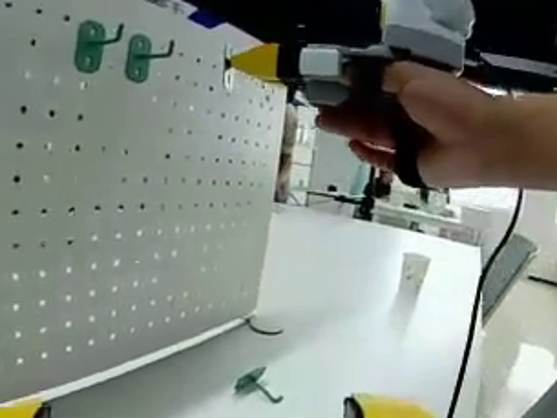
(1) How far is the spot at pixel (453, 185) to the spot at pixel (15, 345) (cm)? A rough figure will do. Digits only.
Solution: 36
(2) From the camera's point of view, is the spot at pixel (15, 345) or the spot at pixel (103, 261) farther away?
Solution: spot at pixel (103, 261)
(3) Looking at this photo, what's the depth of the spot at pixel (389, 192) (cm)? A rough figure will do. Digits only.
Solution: 402
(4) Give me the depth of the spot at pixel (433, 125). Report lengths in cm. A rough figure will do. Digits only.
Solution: 25
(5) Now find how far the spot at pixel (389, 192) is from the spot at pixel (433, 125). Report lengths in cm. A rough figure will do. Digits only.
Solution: 393
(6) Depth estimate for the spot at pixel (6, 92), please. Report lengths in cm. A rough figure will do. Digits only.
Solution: 21
